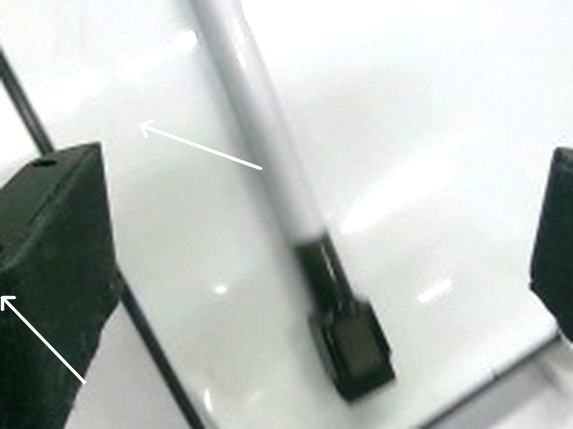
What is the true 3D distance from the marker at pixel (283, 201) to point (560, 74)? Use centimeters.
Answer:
About 9.5 cm
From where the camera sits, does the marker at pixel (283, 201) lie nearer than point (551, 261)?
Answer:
No
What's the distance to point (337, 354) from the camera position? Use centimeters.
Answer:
About 15.6 cm
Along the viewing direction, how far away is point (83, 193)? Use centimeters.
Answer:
About 9.5 cm
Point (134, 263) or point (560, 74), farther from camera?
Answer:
Point (560, 74)
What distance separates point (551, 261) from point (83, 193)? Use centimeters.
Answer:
About 7.8 cm
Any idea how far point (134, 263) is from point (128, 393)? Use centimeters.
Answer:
About 8.7 cm
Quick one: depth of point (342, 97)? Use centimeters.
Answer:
About 16.2 cm
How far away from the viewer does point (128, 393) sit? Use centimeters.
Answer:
About 21.4 cm
